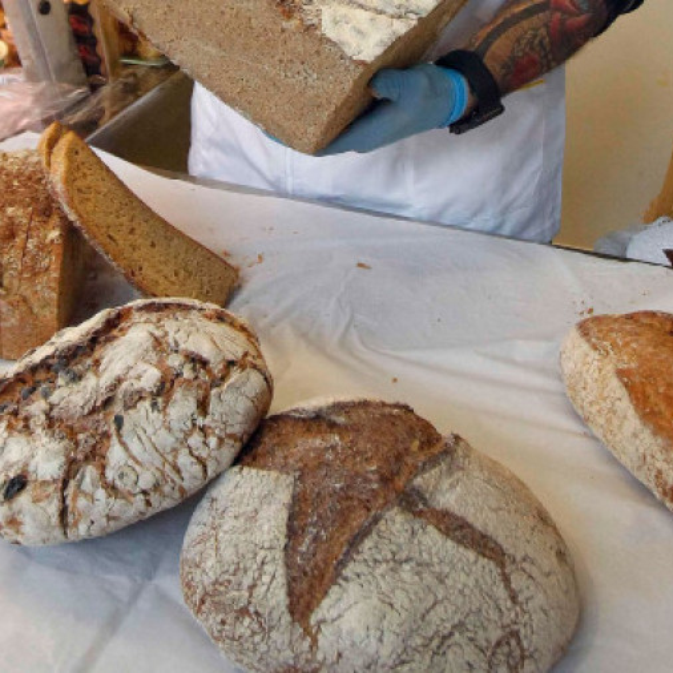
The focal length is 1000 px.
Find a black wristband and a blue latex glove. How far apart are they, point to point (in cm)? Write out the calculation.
Black wristband: at (476, 87), depth ~ 94.3 cm
Blue latex glove: at (404, 108), depth ~ 90.3 cm
Difference in the image plane ~ 7.6 cm
Depth difference = 94.3 - 90.3 = 4.0 cm
Straight-line distance = sqrt(difference in the image plane**2 + depth difference**2) = sqrt(7.6**2 + 4.0**2) = 8.6 cm
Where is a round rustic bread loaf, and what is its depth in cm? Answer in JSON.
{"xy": [117, 419], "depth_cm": 68.9}
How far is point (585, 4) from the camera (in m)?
0.965
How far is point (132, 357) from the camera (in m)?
0.715
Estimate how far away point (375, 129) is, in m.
0.932
